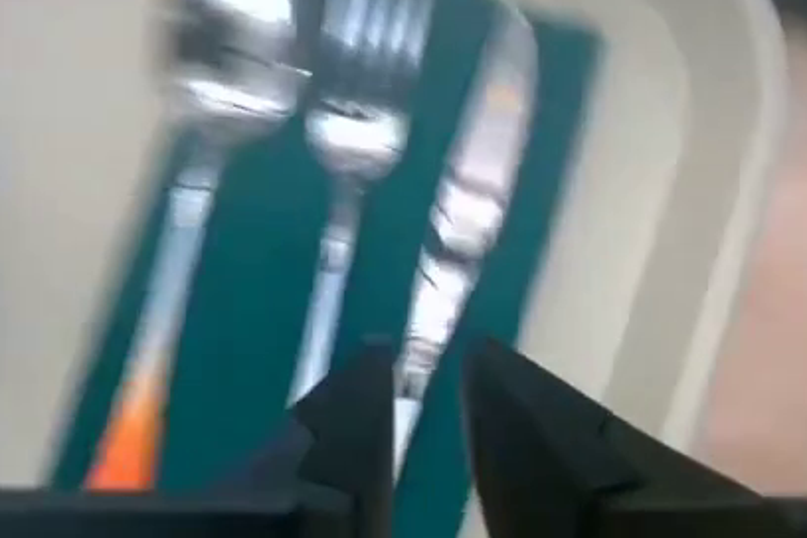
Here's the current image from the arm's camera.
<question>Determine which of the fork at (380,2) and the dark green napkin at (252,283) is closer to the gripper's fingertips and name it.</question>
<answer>The dark green napkin.</answer>
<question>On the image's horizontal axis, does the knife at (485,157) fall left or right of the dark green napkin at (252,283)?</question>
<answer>Right.</answer>
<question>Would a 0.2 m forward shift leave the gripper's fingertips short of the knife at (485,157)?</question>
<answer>No.</answer>
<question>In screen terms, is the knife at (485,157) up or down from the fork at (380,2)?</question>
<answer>Down.</answer>
